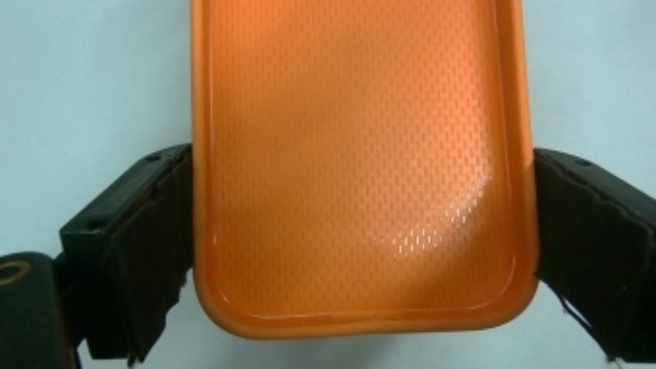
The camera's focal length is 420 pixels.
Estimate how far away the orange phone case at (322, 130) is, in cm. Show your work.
Actual size ~ 6.9 cm
Opposite edges: (194, 133), (530, 127)
Size in the image = sqrt((530 - 194)**2 + (133 - 127)**2) = 336 px
Distance = focal length * actual size / size in the image = 420 * 6.9 / 336 = 8.6 cm
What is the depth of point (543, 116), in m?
0.170
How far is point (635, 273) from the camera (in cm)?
5.7
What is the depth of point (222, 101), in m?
0.092
